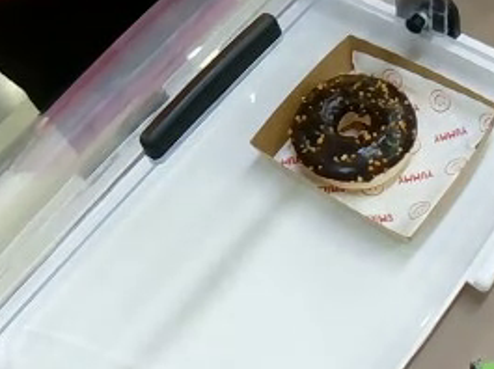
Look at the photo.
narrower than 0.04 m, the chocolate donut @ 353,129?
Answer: no
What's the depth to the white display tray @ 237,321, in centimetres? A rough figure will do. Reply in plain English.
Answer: The depth of the white display tray @ 237,321 is 46 cm.
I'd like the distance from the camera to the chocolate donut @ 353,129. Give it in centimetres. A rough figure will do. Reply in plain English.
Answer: Looking through the camera, the chocolate donut @ 353,129 is about 49 cm away.
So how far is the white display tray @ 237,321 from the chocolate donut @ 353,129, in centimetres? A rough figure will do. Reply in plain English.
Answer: The distance separating the white display tray @ 237,321 and the chocolate donut @ 353,129 is roughly 16 cm.
